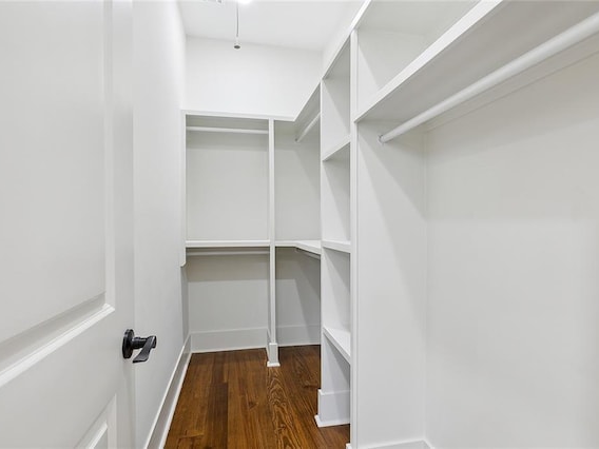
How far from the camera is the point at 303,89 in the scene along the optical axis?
2924 millimetres

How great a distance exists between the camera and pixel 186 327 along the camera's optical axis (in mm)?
2630

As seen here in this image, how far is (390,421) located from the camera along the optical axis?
1.36m

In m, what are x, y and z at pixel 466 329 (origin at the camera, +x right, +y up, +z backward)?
(0.63, -0.39, -1.14)

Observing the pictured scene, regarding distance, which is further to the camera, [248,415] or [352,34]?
[248,415]

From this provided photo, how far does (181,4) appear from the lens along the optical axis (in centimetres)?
232

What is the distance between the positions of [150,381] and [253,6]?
2.51m

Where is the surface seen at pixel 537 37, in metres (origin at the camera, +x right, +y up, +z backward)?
(0.58, 0.45, -0.74)

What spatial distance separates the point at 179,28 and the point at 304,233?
75.1 inches

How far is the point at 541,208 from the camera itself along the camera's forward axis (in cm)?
86

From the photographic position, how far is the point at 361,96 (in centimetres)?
135

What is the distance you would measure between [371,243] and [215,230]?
183 cm

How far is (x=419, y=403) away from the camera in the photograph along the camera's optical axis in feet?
4.54

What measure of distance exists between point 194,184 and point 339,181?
4.89 ft

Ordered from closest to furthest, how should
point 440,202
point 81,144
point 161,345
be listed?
point 81,144, point 440,202, point 161,345

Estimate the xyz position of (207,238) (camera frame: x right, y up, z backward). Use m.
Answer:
(-0.82, -0.13, -2.81)

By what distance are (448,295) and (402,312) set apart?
0.72ft

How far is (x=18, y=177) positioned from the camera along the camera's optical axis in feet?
1.23

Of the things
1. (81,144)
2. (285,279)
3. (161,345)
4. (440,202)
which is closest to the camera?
(81,144)

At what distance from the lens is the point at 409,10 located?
120cm

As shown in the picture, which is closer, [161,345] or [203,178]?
[161,345]

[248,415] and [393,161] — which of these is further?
[248,415]

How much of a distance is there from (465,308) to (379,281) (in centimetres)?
35
